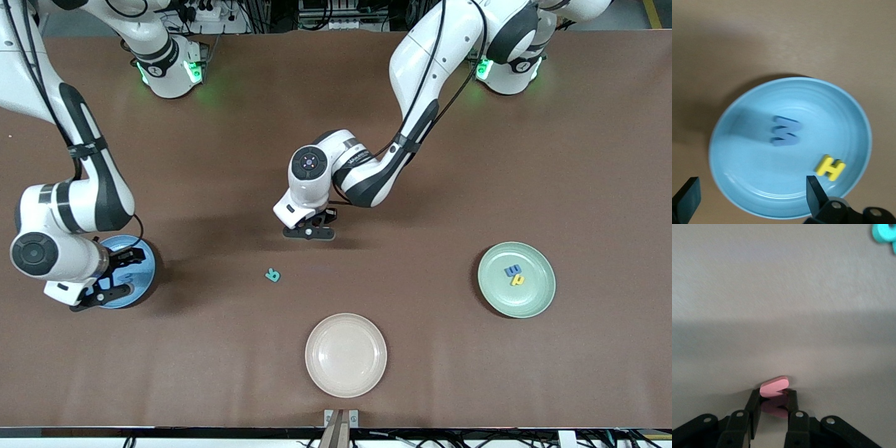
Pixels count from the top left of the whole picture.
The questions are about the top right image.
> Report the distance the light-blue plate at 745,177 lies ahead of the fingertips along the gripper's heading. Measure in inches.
2.9 in.
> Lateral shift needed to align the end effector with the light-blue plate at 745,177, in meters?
Left 0.015 m.
